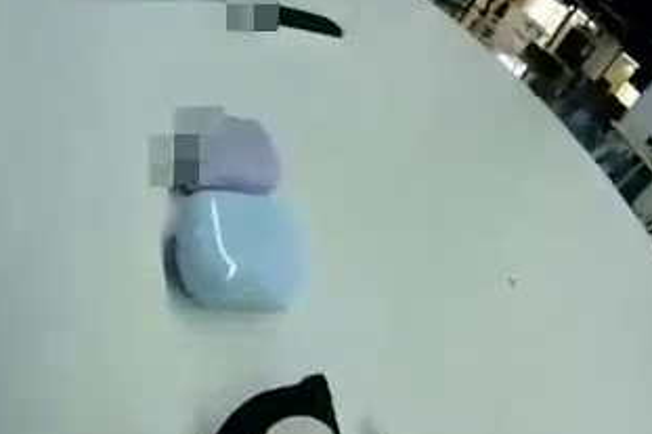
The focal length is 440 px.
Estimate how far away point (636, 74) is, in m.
3.517
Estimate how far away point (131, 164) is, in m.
0.189
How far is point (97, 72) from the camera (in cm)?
22.3
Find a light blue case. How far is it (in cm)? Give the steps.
Pixel: (237, 242)
Endpoints: (175, 250), (305, 250)
Size in pixels = 305 - 175 = 130 px
True size ≈ 4.9 cm
Distance from the camera = focal length * true size / size in pixels = 440 * 4.9 / 130 = 16.6 cm
